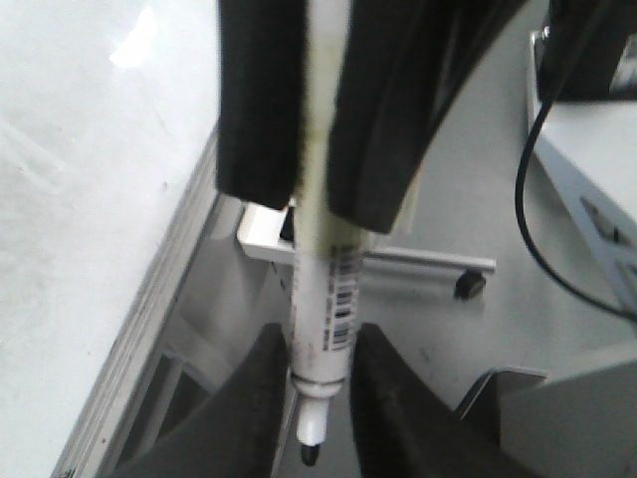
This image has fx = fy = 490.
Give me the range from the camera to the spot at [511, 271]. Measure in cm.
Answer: 120.1 centimeters
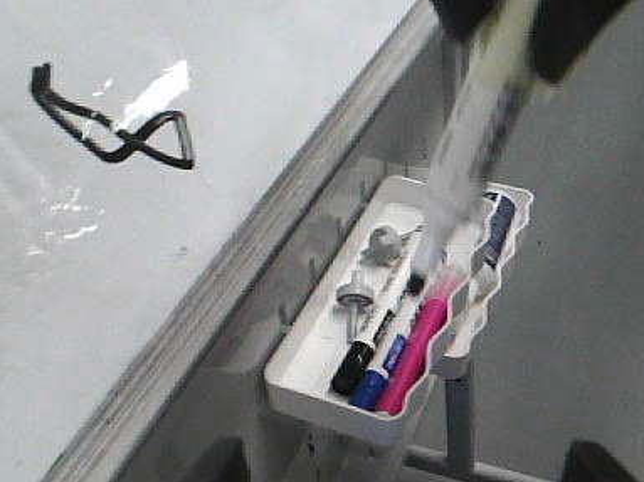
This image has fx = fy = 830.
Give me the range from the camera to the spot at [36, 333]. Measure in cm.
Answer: 27.9 centimeters
